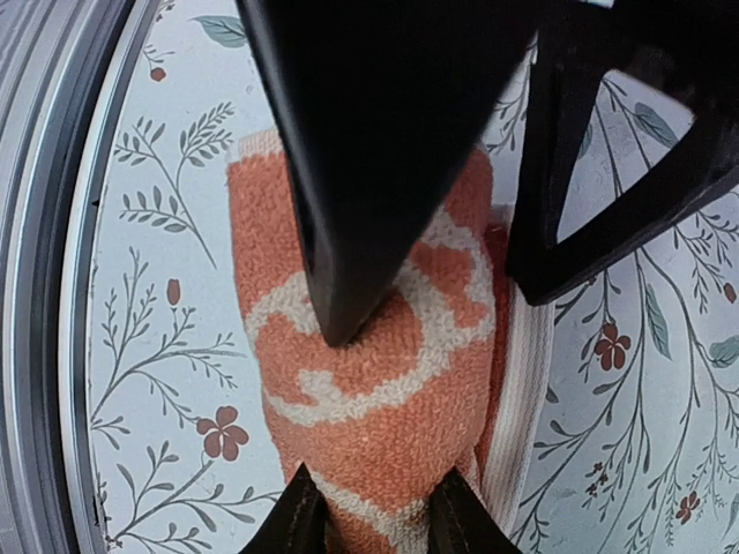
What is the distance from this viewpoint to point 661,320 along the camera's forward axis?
11.4cm

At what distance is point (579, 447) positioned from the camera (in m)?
0.111

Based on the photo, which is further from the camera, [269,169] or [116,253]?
[116,253]

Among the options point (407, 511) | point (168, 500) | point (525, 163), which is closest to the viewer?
point (407, 511)

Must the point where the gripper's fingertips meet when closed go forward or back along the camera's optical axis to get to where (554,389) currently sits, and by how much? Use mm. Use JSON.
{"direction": "forward", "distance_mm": 19}

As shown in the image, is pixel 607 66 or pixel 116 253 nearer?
pixel 607 66

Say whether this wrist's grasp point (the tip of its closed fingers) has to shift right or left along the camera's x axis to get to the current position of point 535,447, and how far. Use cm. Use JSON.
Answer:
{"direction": "right", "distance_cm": 5.1}

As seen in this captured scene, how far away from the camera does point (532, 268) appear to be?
0.094m

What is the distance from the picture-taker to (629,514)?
0.107 meters

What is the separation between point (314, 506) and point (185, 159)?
0.375 ft

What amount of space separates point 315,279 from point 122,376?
10.2 centimetres

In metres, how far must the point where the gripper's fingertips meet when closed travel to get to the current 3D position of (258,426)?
0.043

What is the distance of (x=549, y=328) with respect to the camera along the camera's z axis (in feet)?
0.338

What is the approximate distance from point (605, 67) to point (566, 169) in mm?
29

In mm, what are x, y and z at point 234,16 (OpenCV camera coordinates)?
(-55, -103, 128)

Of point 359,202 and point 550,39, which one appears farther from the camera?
point 550,39

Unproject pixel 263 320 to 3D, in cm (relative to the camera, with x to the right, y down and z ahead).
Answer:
(-2.2, 1.0, 8.0)

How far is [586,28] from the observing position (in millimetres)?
67

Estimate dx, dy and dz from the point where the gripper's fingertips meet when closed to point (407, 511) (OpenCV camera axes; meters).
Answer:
(0.006, -0.005, -0.025)

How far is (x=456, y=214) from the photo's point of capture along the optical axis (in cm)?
7.1

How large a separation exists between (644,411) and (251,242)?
0.138 meters

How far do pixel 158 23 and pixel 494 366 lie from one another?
18.6cm

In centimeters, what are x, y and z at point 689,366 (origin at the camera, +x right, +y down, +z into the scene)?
(12.0, 3.5, 11.2)

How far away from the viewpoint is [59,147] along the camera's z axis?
0.137 m

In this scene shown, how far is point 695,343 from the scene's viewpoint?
0.112m

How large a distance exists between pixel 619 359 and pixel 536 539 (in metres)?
0.069

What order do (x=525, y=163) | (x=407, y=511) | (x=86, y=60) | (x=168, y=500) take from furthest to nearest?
(x=86, y=60) → (x=168, y=500) → (x=525, y=163) → (x=407, y=511)
